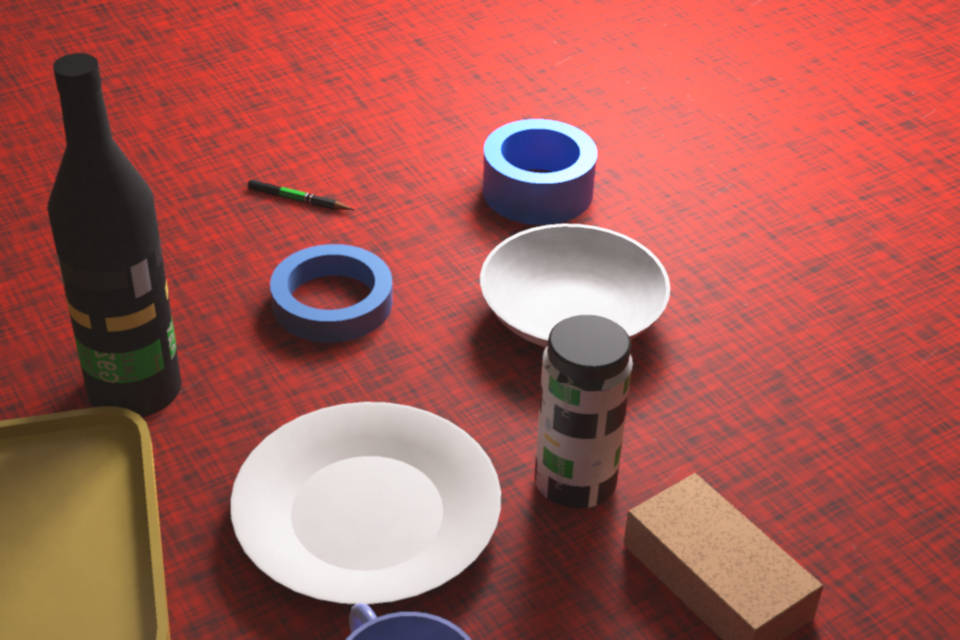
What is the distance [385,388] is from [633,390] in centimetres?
20.4

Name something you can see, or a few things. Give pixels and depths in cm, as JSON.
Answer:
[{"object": "bottle", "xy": [110, 255], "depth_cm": 103.3}, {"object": "jar", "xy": [582, 410], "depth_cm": 100.5}]

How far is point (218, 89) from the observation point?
4.966ft

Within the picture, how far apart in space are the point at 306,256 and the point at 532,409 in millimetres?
257

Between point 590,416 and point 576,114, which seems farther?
point 576,114

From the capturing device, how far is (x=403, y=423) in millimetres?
1121

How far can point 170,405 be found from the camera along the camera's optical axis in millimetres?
1152

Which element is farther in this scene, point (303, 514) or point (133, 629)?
point (303, 514)

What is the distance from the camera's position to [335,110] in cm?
148.9

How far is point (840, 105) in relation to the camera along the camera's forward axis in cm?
152.1

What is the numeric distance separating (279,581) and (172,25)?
83.1cm

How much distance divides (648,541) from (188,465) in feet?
1.17

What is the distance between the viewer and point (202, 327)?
1.23 m

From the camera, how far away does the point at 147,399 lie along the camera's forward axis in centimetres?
113.2

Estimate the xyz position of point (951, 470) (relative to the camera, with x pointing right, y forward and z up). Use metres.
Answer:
(0.369, 1.120, -0.118)

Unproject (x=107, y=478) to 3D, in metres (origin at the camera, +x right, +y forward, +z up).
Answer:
(-0.283, 1.087, -0.120)

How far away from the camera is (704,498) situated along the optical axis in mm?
1040

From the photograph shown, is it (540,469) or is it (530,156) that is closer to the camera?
(540,469)
